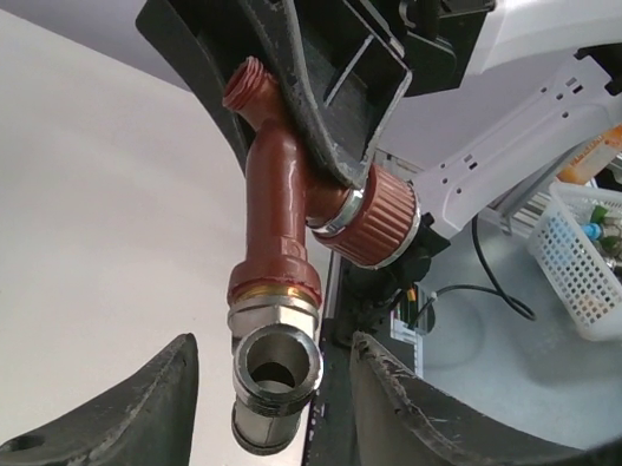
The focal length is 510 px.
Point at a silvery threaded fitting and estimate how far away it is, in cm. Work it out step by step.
Position in the image: (275, 356)
Opposite edges: (235, 388), (314, 390)
Size in the image = √((314 - 235)² + (390 - 388)²) = 79 px
Actual size ≈ 1.9 cm
Depth = focal length × actual size / size in the image = 510 × 1.9 / 79 = 12.3 cm
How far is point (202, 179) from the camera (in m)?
0.655
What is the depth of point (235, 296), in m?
0.143
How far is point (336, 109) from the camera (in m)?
0.185
